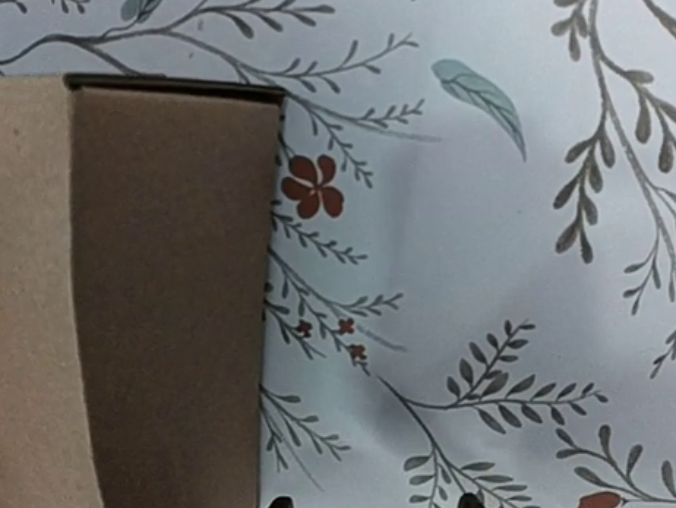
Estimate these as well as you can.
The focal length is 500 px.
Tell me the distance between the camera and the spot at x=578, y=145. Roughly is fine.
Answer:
87 millimeters.
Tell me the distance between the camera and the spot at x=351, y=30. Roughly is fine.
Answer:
95 millimeters.
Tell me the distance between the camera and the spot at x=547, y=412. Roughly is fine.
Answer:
100 millimeters.
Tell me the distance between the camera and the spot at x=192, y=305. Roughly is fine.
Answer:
77 millimeters.
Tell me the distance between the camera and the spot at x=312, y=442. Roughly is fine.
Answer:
119 millimeters.
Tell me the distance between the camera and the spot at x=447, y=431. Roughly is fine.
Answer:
108 millimeters.
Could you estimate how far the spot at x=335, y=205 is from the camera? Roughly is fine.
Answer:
104 millimeters.
